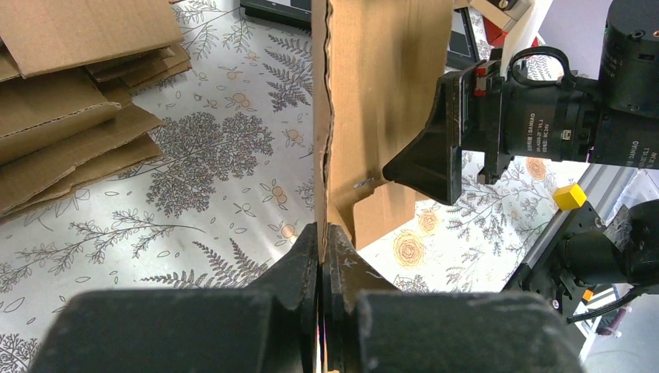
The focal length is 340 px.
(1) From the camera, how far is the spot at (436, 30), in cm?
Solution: 27.8 centimetres
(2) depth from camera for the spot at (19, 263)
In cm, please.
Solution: 21.5 centimetres
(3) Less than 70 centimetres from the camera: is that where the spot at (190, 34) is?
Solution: Yes
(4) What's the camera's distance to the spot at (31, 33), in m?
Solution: 0.176 metres
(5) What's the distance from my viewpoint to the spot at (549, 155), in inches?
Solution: 9.7 inches
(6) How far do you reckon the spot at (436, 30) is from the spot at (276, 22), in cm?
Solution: 17.0 centimetres
